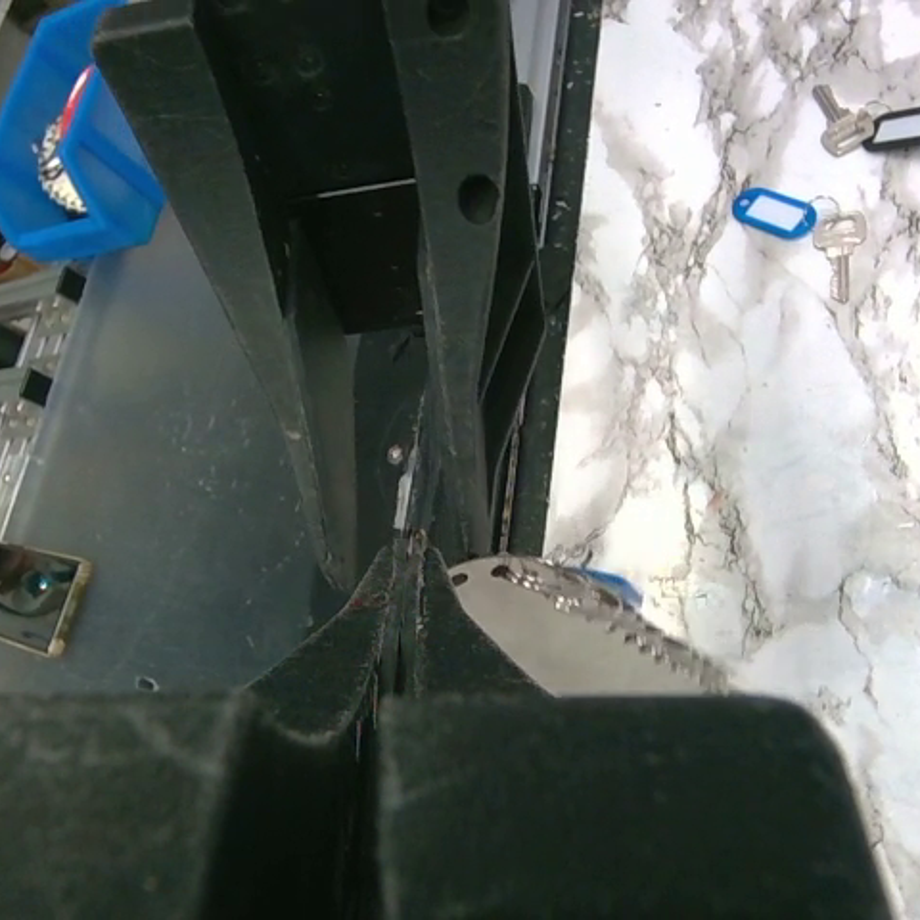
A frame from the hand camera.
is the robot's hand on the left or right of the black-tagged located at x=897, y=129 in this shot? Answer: Left.
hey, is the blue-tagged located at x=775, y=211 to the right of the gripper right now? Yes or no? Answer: Yes.
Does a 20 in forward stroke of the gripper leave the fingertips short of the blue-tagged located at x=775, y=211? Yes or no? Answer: No.
